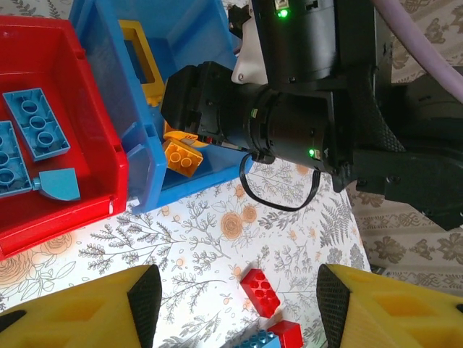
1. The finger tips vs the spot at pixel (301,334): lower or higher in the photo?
Higher
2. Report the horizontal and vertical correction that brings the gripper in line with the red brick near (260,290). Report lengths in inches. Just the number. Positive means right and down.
(1.4, 9.8)
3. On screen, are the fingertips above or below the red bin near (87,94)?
Below
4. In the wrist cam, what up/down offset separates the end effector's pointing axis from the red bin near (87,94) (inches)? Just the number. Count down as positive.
-1.0
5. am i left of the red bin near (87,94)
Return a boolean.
False
